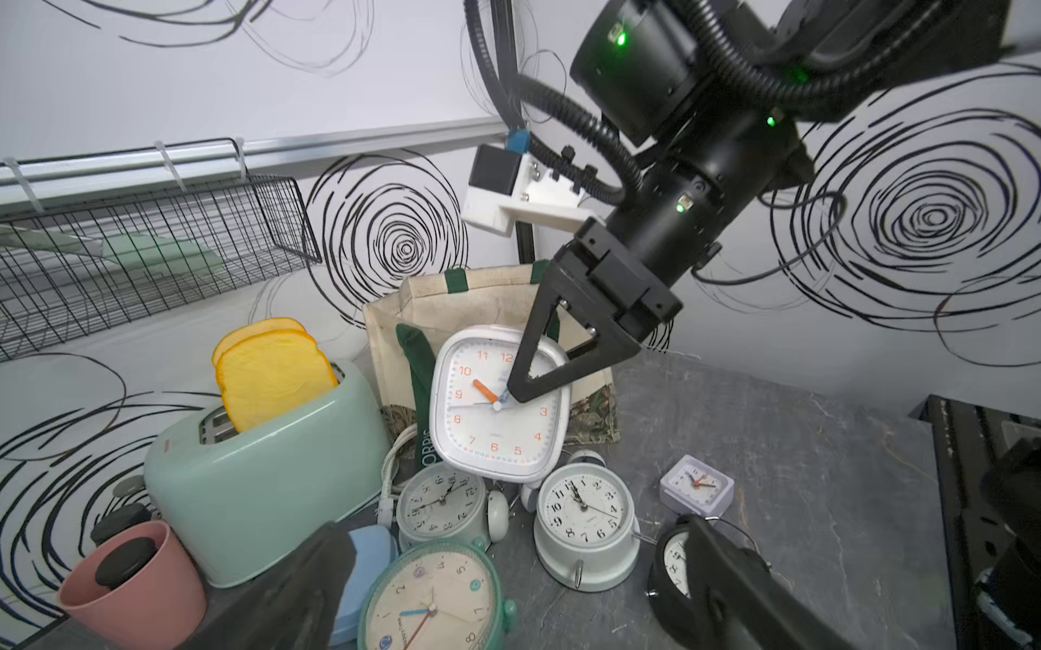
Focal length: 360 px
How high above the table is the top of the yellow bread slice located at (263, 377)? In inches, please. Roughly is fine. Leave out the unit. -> 9
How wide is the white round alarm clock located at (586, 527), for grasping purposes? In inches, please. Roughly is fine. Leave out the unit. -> 4
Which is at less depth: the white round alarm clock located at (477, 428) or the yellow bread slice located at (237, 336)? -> white round alarm clock
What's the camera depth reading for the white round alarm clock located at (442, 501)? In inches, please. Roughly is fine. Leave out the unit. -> 17
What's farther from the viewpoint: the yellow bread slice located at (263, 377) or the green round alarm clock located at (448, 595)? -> yellow bread slice
